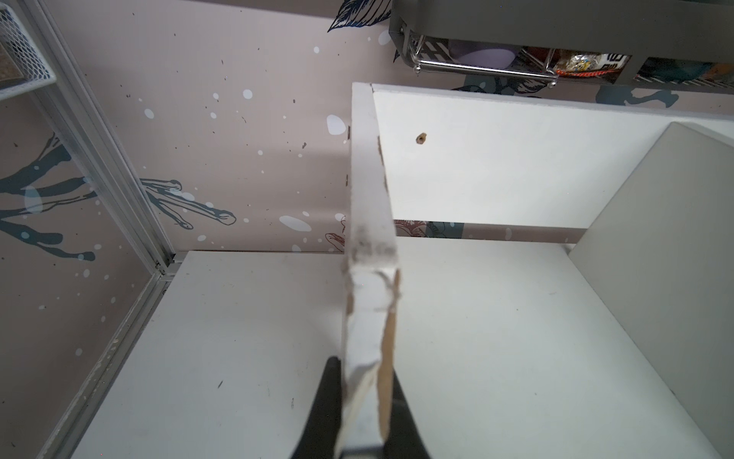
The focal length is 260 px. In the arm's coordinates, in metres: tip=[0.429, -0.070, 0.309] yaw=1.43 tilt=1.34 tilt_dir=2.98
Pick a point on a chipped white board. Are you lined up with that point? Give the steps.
Chipped white board: at (523, 161)
Spot straight below the gripper: (363, 370)
Offset right in the image: about 0.097 m
Offset up in the image: about 0.103 m
Image right, in the arm's axes = (cos(yaw), sin(yaw)) = (cos(1.43), sin(1.43)) = (0.140, 0.990)
Image up, in the arm's axes = (-sin(yaw), cos(yaw)) = (-0.990, 0.140)
Move = offset right * image right + offset up * image up = 0.097 * (0.140, 0.990) + 0.103 * (-0.990, 0.140) = (-0.088, 0.110) m
Target = tip + move = (0.429, -0.070) + (-0.088, 0.110) = (0.341, 0.040) m
Distance to move = sqrt((-0.088)^2 + 0.110^2) = 0.141 m
Lined up (within 0.02 m)? 0.141 >= 0.02, so no
